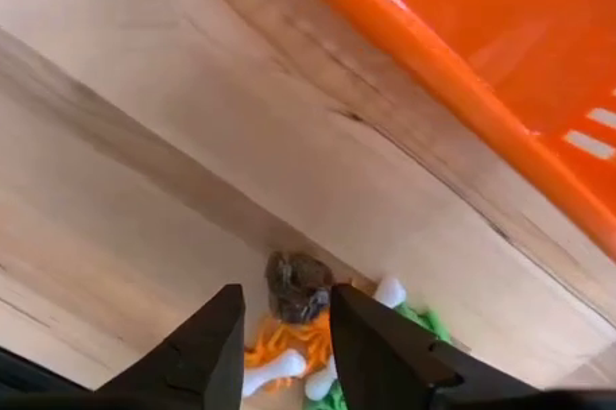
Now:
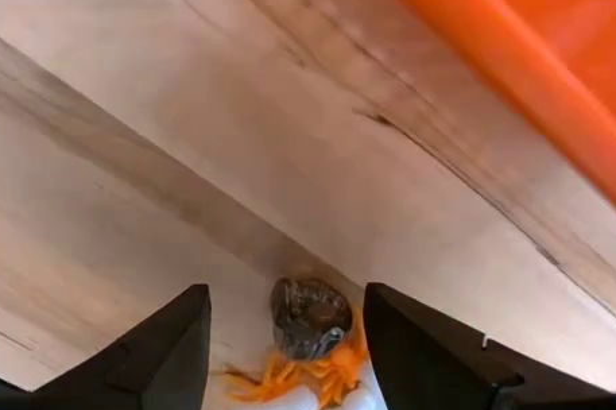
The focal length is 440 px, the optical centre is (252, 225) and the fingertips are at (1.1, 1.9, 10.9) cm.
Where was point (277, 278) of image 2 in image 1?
[270, 253]
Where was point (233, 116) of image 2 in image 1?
[232, 116]
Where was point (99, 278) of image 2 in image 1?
[114, 259]
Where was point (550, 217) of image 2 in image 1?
[499, 199]
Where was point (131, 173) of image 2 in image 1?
[145, 165]
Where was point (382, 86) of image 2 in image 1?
[354, 90]
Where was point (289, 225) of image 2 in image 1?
[279, 208]
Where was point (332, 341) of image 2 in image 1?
[319, 305]
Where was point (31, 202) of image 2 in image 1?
[58, 193]
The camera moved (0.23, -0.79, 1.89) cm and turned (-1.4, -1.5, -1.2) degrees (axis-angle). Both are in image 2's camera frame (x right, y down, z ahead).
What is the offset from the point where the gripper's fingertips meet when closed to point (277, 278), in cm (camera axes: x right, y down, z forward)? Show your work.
Match in image 1: (270, 253)
Lens distortion: small
Corrected for the turn = (270, 253) rotated by (1.4, 1.5, 1.2) degrees = (281, 243)
Disparity in y = 243 - 278 = -35 px
Pixels from centre = 243 - 225 = 18 px
Depth = (focal length * move down - pixels from centre * move ahead) / disparity = (440 * (-0.79) - 18 * 1.89) / (-35) = (-347.6 - 34.02) / (-35) = -381.62 / (-35) = 10.9 cm
Right of the camera = (x - centre x) * depth / focal length = (277 - 252) * 10.9 / 440 = 0.6 cm
Down from the camera = (y - centre y) * depth / focal length = (278 - 225) * 10.9 / 440 = 1.3 cm
From the fingertips = (right, down, depth) - fingertips = (0.6, 1.3, 10.9) - (1.1, 1.9, 10.9) = (-0.5, -0.6, 0.0) cm
Is that point where the fingertips would close? yes
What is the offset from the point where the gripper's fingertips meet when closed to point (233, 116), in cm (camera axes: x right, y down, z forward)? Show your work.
Match in image 1: (232, 116)
Lens distortion: small, but the shift is too small to rely on once the turn is undone
Estimated depth ~ 9.5 cm
Right of the camera = (x - centre x) * depth / focal length = (233 - 252) * 9.5 / 440 = -0.4 cm
Down from the camera = (y - centre y) * depth / focal length = (116 - 225) * 9.5 / 440 = -2.4 cm
From the fingertips = (right, down, depth) - fingertips = (-0.4, -2.4, 9.5) - (1.1, 1.9, 10.9) = (-1.5, -4.3, -1.4) cm
Is that point where the fingertips would close? no
